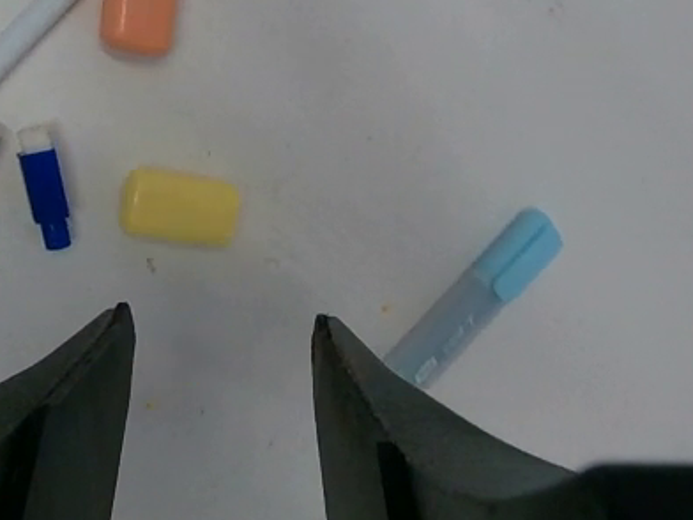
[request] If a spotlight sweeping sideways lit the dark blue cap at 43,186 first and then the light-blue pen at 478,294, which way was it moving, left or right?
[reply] right
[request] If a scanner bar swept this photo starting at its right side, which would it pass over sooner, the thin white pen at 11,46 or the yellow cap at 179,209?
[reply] the yellow cap
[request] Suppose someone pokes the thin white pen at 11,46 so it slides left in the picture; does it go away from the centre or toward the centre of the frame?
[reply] away from the centre
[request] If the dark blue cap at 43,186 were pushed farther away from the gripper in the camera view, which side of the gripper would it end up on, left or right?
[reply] left
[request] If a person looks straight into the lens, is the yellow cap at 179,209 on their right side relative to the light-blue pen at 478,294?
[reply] yes
